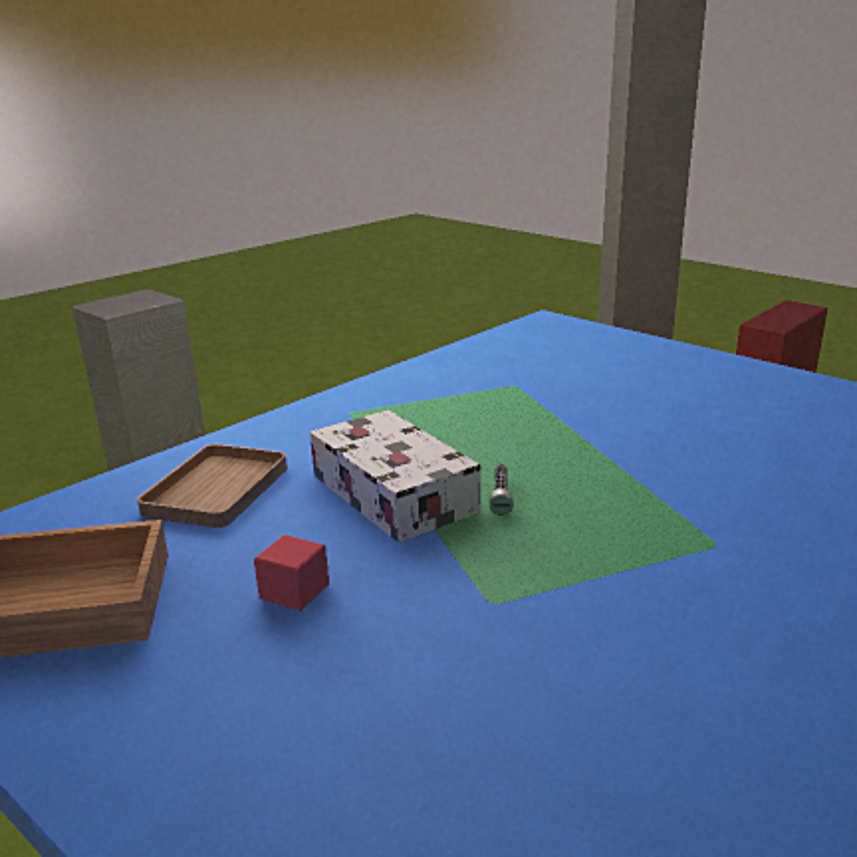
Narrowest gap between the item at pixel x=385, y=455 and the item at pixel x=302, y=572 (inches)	3.2
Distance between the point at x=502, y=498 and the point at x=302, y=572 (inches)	8.2
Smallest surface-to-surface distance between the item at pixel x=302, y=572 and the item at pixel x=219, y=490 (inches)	4.2
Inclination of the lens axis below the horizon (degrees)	24
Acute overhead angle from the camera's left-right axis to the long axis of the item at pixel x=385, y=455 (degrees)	56
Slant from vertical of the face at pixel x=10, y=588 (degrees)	90
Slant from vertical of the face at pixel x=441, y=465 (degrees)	89
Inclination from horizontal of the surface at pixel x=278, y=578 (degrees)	90
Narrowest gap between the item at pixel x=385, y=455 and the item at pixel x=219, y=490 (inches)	1.3
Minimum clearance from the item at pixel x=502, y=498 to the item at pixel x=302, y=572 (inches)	6.7
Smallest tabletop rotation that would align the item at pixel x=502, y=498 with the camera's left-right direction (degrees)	86
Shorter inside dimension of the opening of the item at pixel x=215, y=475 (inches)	3.4
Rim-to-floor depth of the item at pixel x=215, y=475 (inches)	0.5
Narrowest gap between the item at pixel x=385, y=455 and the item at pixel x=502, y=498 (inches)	0.3
